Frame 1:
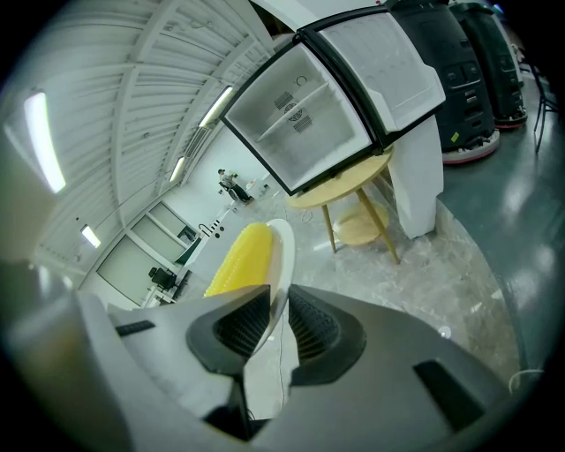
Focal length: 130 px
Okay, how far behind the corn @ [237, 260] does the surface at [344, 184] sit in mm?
roughly 309 mm
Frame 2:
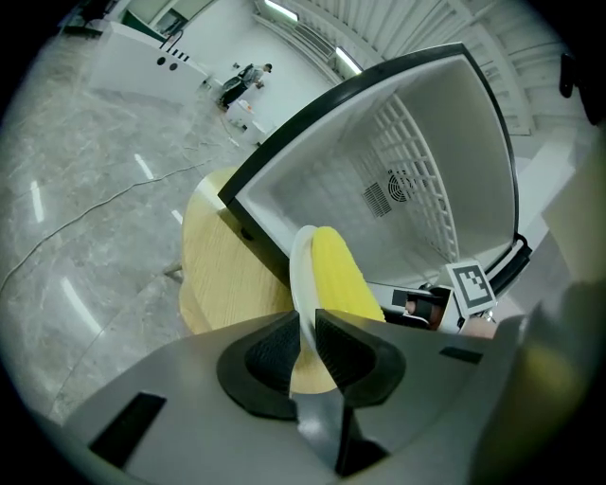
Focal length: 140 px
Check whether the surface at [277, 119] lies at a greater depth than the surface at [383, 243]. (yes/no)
yes
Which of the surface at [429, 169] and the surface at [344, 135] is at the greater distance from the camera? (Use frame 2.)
the surface at [344, 135]
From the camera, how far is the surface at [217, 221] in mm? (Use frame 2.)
roughly 191 mm
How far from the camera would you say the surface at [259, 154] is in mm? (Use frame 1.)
roughly 507 mm
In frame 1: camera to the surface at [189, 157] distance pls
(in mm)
roughly 3638 mm
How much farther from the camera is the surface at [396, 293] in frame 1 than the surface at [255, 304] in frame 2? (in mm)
427 mm
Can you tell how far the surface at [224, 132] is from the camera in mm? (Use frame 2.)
roughly 2014 mm
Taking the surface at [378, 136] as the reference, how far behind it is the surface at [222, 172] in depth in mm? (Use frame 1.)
roughly 4004 mm
